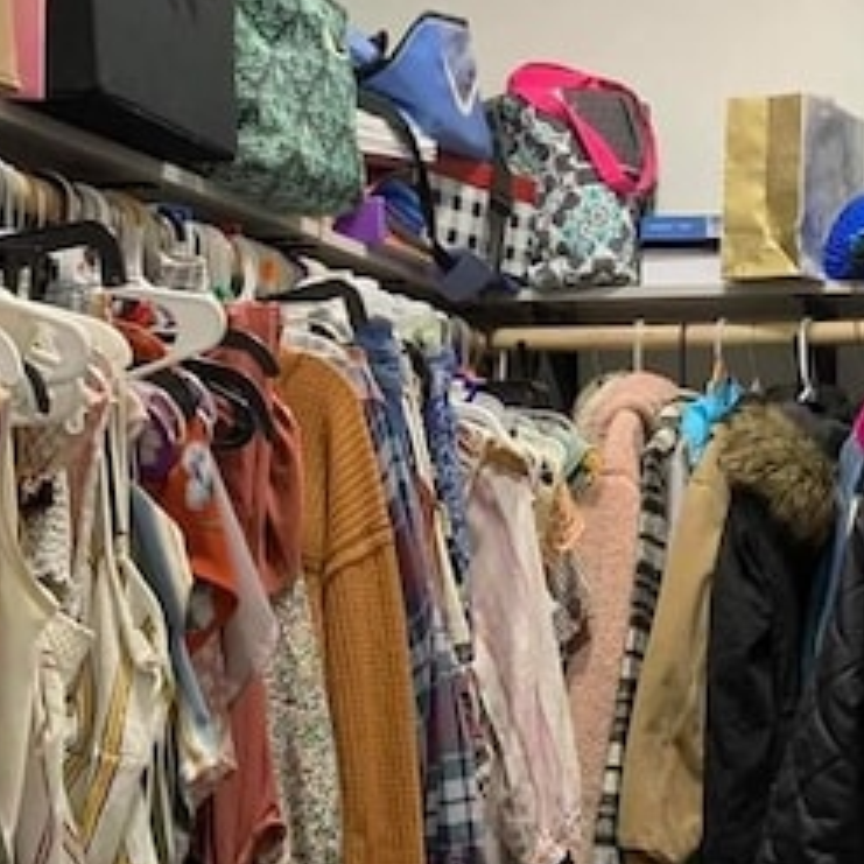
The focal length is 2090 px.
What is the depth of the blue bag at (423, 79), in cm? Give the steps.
Edges: (438, 12), (439, 155)
Real size: about 20.2 cm
Size in the image = sqrt((439 - 438)^2 + (155 - 12)^2) = 143 px
Depth = focal length * real size / size in the image = 2090 * 20.2 / 143 = 295.2 cm
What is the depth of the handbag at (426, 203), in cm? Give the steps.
Edges: (361, 81), (514, 288)
Real size: about 37.4 cm
Size in the image = sqrt((514 - 361)^2 + (288 - 81)^2) = 257 px
Depth = focal length * real size / size in the image = 2090 * 37.4 / 257 = 304.1 cm
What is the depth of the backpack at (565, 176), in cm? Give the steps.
Edges: (560, 63), (560, 292)
Real size: about 34.9 cm
Size in the image = 292 - 63 = 229 px
Depth = focal length * real size / size in the image = 2090 * 34.9 / 229 = 318.5 cm
